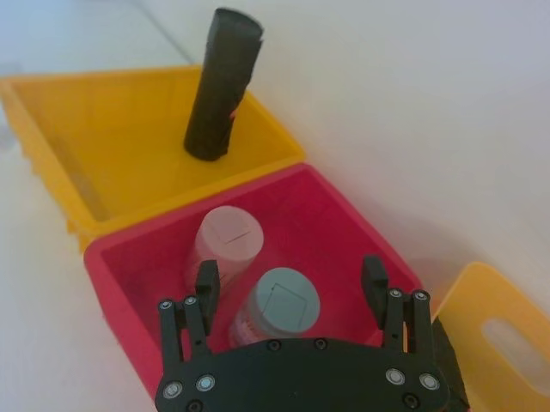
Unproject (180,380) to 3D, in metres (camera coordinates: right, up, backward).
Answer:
(-0.030, -0.055, -0.105)

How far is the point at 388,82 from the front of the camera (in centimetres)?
34.0

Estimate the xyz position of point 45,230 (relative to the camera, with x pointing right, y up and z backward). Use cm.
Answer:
(-19.8, -2.1, -28.6)

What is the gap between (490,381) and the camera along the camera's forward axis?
0.332 meters

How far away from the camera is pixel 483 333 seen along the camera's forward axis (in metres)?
0.326

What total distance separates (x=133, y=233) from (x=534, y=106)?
31.9cm

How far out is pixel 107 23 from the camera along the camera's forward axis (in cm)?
51.5

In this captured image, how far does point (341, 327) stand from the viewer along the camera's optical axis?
1.116ft

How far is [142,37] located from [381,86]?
0.390m

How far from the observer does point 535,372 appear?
12.31 inches

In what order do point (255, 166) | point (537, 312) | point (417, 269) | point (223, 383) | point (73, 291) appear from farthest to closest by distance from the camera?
point (255, 166) → point (417, 269) → point (537, 312) → point (73, 291) → point (223, 383)

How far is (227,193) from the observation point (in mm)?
300

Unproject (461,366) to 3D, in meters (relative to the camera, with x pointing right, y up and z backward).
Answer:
(0.192, -0.167, -0.347)

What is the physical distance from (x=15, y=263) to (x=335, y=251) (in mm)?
293

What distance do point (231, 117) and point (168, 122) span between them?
0.101 m

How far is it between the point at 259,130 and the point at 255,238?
18.3 cm

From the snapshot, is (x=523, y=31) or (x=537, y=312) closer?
(x=523, y=31)

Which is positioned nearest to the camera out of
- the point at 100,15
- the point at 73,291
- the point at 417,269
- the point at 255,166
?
the point at 73,291

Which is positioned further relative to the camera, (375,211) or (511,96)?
(375,211)

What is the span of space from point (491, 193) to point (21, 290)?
40.2 cm

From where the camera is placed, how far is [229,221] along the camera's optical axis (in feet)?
0.863

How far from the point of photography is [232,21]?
29.7 centimetres
